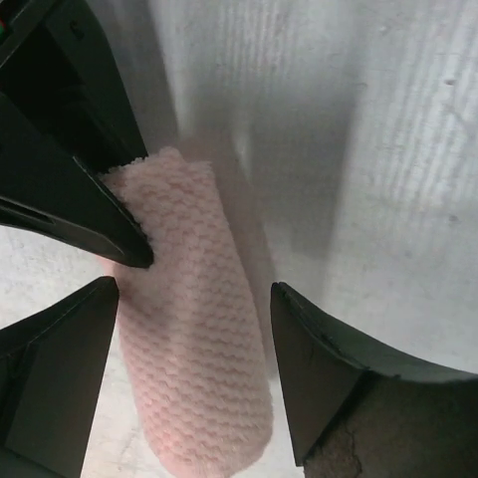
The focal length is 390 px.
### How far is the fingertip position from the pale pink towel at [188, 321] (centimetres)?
1.2 centimetres

